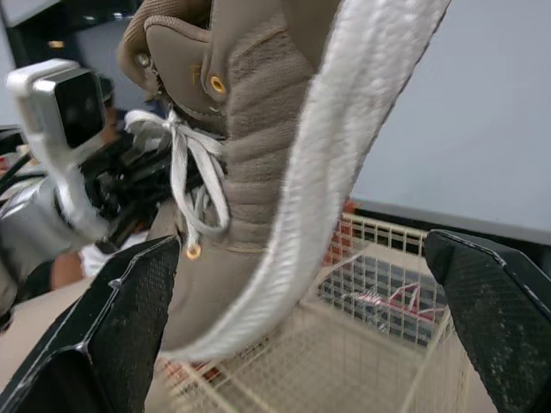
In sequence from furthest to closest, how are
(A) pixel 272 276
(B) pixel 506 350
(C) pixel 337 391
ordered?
1. (C) pixel 337 391
2. (A) pixel 272 276
3. (B) pixel 506 350

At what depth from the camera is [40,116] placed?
18.1cm

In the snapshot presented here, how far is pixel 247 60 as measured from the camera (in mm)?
109

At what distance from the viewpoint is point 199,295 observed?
0.168 meters

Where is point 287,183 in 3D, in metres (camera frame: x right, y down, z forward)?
(0.005, -0.009, 0.119)

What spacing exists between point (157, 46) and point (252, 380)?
1.235ft

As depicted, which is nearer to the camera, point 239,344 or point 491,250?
point 491,250

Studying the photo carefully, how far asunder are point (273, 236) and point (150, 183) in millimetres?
124

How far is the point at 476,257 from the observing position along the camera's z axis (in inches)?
3.06

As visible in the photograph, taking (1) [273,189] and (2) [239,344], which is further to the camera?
(2) [239,344]

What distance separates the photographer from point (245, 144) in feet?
0.412

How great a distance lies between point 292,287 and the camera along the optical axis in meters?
0.149

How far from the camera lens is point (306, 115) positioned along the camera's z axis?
0.104 m

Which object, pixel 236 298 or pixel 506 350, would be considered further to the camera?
pixel 236 298

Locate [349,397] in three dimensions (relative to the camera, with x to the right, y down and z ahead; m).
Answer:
(0.083, 0.207, 0.366)

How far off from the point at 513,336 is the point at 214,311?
0.129 meters

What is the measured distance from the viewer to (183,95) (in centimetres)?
14.8

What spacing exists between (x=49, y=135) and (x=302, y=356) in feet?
1.209

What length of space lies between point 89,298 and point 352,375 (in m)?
0.395

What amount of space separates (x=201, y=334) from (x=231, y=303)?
32 mm

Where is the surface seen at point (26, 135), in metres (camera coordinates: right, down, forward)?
(-0.141, -0.042, 0.190)

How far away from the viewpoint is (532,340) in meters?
0.061

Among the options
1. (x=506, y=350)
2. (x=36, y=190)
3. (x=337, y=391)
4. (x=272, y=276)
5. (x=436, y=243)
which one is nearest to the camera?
(x=506, y=350)
